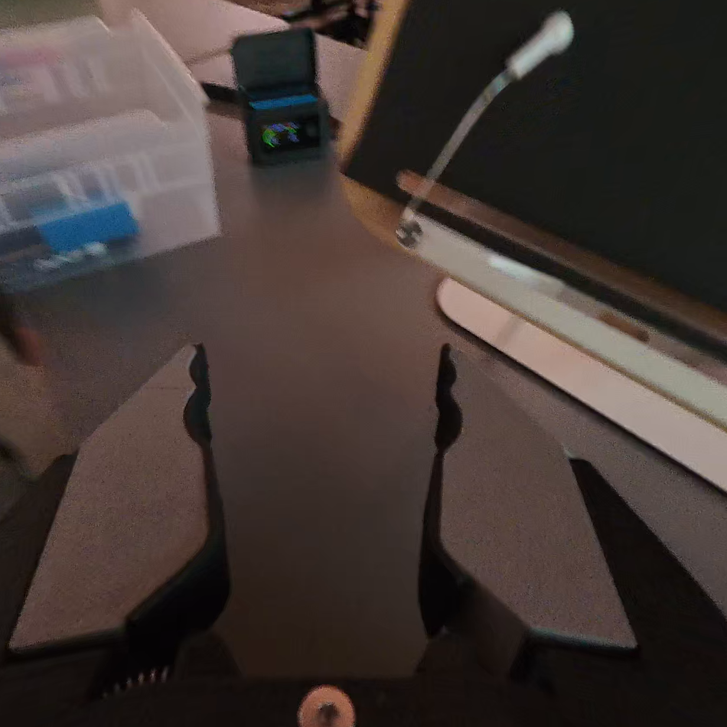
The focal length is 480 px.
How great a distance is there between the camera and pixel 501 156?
215mm

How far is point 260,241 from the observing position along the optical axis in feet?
1.23

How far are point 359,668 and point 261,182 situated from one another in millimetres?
388

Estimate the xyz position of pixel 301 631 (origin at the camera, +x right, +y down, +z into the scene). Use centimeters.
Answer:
(-2.7, 11.5, 19.3)

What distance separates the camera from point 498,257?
8.15 inches

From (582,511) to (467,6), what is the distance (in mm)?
222

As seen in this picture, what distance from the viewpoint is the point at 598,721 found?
0.05 m

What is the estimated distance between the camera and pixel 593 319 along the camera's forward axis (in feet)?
0.61

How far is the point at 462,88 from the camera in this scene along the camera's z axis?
0.728 ft

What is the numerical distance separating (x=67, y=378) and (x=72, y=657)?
0.27m

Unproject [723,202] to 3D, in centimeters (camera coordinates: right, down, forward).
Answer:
(12.0, -5.3, 17.7)

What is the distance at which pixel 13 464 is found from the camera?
0.469 feet

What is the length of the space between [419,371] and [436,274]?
0.09m

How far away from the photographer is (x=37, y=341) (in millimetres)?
299

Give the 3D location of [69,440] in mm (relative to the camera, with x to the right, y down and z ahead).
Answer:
(-166, 44, 251)

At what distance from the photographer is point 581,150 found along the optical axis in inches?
7.81

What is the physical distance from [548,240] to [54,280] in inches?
13.11
